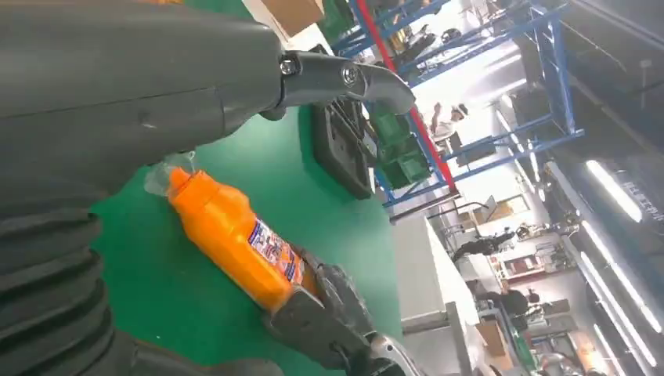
> At what distance from the camera does pixel <227, 356> appear (centimeters)?
Around 34.1 cm
> What's the camera depth reading for the orange bottle (centimeters)? Write "absent" for anything that's not in the picture.
Around 33.7 cm
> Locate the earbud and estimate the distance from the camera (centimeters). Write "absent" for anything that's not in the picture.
absent
> How far off is pixel <178, 178> from whoever took this picture (centimeters)?
Around 33.0 cm
